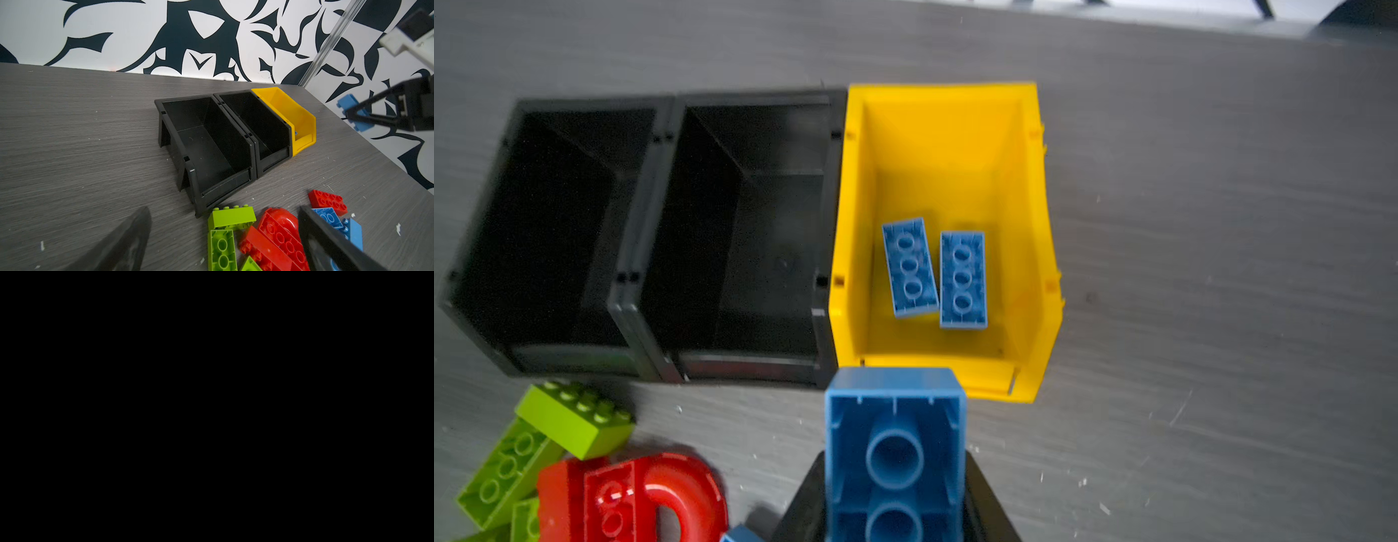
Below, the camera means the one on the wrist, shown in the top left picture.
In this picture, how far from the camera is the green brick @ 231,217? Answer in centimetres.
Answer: 21.3
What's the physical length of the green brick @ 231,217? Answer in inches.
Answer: 2.7
